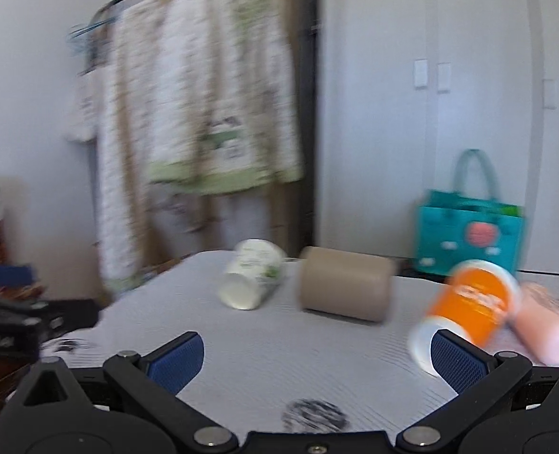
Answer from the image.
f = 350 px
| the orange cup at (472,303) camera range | 11.4 in. |
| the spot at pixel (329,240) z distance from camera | 45.0 in. |
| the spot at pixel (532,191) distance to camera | 34.5 in. |
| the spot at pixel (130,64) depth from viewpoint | 35.1 in. |
